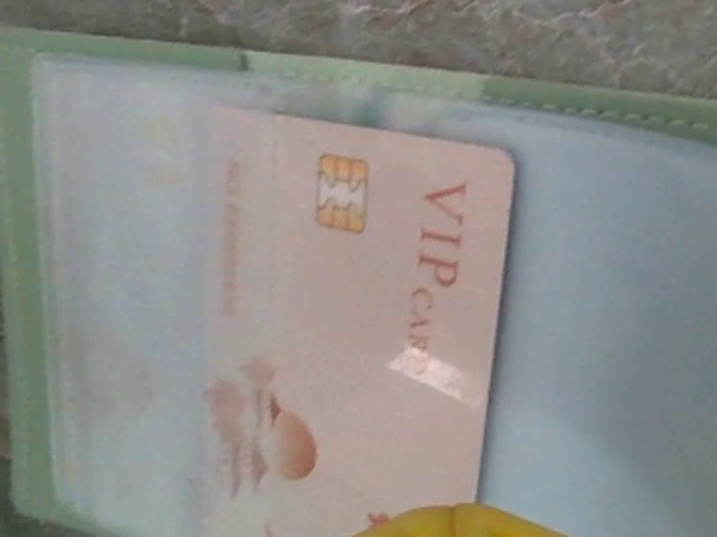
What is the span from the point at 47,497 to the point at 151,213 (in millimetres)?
83

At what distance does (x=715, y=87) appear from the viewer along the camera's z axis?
0.099 meters

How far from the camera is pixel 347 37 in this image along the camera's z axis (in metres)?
0.127

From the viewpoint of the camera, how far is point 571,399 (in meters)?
0.113

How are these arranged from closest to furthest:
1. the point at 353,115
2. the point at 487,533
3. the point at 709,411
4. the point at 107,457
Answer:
the point at 487,533
the point at 709,411
the point at 353,115
the point at 107,457

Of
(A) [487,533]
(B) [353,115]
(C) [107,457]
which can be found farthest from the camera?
(C) [107,457]

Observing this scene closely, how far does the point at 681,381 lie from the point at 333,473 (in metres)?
0.064

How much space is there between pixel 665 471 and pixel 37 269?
13.6 centimetres

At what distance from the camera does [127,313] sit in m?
0.162

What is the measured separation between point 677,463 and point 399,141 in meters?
0.062

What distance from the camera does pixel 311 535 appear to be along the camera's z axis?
0.480 feet

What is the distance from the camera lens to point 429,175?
11.7 centimetres

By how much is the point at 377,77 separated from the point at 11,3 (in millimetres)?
87

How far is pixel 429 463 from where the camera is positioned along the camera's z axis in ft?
0.419

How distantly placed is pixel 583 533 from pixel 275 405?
58 millimetres

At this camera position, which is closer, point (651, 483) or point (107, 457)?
point (651, 483)

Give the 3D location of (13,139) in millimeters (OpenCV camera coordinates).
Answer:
(-72, -28, 174)

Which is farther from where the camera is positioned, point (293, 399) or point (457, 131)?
point (293, 399)

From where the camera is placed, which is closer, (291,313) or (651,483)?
(651,483)

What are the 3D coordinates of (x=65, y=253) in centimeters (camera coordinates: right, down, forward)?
(-6.0, -0.3, 17.0)

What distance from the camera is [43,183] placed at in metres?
0.171

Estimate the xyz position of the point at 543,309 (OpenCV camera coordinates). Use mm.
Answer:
(27, 6, 112)

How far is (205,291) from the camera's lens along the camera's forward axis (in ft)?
0.487
